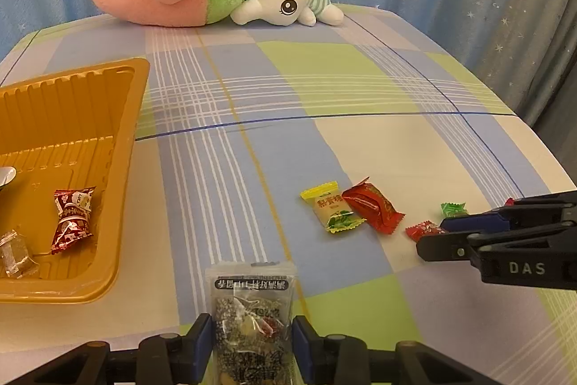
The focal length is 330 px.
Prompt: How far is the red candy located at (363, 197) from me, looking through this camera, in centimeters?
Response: approx. 23.5 cm

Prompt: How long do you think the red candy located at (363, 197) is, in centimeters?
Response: approx. 4.5 cm

